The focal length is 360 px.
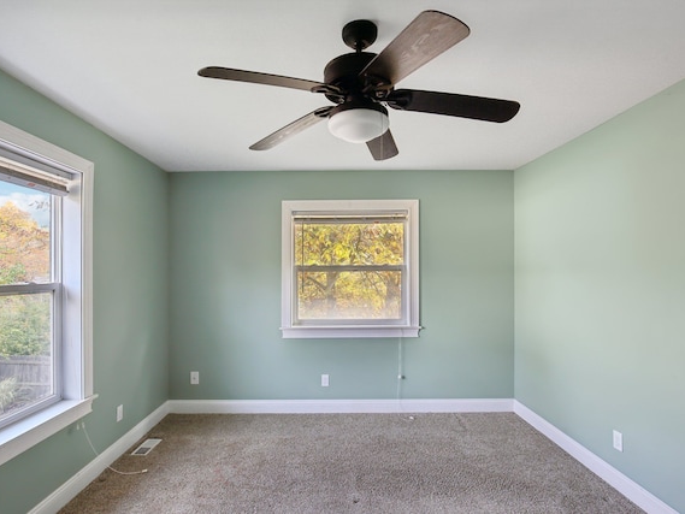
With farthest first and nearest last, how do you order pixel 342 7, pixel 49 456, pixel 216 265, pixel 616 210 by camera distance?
pixel 216 265
pixel 616 210
pixel 49 456
pixel 342 7

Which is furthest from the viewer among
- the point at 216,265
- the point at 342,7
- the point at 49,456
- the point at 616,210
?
the point at 216,265

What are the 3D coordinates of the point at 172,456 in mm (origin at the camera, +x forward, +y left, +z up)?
(2630, 1264, -1485)

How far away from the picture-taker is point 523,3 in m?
1.32

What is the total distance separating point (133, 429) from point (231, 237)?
1792 mm

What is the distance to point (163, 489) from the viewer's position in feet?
7.37

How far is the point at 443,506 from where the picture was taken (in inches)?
84.1

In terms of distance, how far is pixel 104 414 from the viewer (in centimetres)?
246

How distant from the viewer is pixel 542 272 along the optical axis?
3.12 metres

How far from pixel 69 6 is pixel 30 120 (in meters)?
0.91

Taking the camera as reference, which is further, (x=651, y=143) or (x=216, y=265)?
(x=216, y=265)

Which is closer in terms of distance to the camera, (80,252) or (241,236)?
(80,252)

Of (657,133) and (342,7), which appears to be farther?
(657,133)

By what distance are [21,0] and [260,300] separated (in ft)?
8.56

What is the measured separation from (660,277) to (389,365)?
2.16 metres

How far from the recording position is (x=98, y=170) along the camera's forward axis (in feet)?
7.91

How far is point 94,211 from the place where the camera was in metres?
2.37

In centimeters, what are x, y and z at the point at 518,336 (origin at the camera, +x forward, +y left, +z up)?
(347, -168, -76)

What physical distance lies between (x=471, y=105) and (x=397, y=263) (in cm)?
221

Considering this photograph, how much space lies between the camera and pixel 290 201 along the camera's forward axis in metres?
3.48

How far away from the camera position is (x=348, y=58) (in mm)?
1380

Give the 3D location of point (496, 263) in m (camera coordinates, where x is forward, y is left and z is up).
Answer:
(3.54, -1.50, -0.06)

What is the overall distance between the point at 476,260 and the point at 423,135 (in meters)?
1.49
